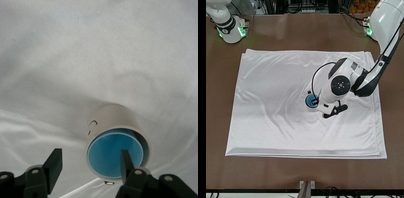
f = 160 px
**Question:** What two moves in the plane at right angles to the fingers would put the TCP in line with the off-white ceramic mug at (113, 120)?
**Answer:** right: 2.6cm and up: 3.2cm

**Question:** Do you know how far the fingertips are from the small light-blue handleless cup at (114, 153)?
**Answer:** 10.2cm

